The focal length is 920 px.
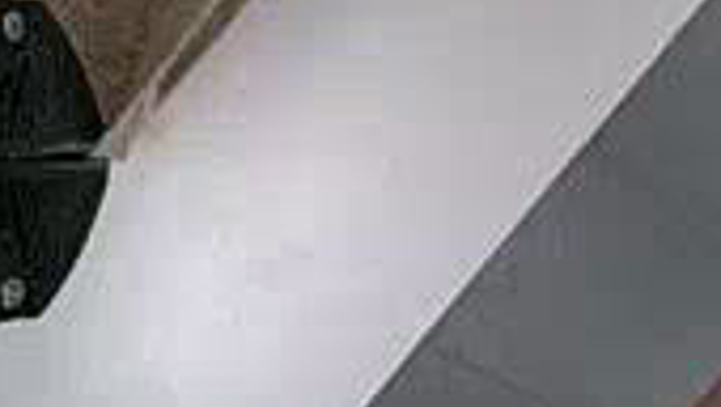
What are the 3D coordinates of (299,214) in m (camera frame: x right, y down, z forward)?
(-0.021, 0.003, 0.320)

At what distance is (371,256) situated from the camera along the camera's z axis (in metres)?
0.34

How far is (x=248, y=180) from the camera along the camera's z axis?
307 mm

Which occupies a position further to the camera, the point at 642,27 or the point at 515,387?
the point at 515,387

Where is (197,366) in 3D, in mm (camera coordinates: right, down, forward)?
(-57, 58, 335)

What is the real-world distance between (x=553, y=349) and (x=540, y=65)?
1391 millimetres

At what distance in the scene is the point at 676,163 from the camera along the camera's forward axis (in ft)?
5.08

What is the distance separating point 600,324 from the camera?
1670 millimetres

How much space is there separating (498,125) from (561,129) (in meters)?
0.03

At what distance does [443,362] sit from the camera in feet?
5.11

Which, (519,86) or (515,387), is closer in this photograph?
(519,86)

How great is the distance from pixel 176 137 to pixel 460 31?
101 mm

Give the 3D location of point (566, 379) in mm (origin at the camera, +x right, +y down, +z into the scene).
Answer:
(382, 324, 1704)

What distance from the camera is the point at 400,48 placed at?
0.998 feet

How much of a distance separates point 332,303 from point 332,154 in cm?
6.1

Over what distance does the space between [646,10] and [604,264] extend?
1.32 m

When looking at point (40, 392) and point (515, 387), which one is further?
point (515, 387)

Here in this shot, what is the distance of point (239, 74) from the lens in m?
0.29

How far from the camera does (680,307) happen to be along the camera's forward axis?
1743mm

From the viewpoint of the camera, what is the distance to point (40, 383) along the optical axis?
0.31 meters

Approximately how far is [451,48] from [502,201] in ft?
0.23
